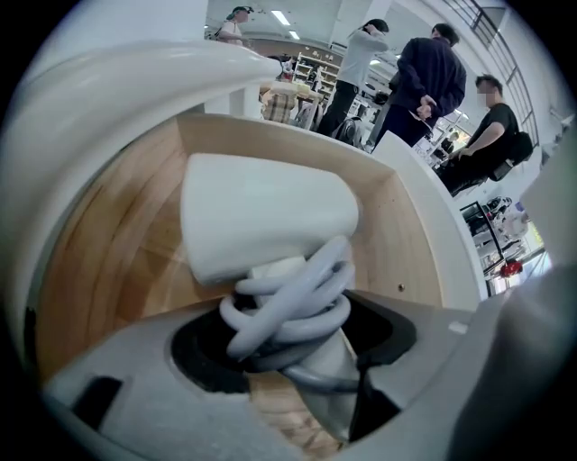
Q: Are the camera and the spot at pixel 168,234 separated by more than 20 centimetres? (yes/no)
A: No
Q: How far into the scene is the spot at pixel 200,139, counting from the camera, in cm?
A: 12 centimetres
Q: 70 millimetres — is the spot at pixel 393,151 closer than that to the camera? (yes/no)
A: No
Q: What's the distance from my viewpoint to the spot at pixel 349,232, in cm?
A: 10 centimetres
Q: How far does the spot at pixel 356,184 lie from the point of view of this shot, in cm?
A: 15 centimetres
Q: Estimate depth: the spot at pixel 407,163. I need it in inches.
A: 5 inches
